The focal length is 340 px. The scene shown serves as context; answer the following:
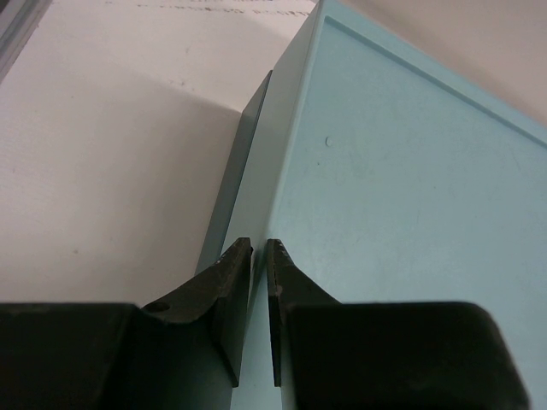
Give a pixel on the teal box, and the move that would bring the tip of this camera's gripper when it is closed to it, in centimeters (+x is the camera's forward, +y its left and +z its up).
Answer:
(402, 188), offset (4.1, -7.8, 2.9)

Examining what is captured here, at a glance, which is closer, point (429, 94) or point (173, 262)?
point (429, 94)

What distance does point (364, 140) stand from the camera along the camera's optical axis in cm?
18.6

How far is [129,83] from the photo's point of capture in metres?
0.304

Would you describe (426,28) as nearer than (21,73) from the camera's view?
No

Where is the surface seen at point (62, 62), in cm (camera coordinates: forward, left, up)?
(28.6, 18.4, 12.7)

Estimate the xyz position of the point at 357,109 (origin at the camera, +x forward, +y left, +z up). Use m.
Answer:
(0.187, -0.046, 0.056)

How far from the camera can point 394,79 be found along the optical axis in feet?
0.649

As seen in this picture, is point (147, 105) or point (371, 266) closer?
point (371, 266)

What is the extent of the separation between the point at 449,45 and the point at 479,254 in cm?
37.5

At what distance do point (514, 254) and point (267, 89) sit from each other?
0.686 feet

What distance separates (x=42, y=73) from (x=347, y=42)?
10.04 inches

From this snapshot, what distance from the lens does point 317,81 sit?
180 millimetres

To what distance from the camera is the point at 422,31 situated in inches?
17.51

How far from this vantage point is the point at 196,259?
0.985 ft

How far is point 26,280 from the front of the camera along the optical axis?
25.3cm

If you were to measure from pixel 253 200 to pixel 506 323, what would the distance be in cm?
17.5

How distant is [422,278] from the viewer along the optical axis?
7.39 inches
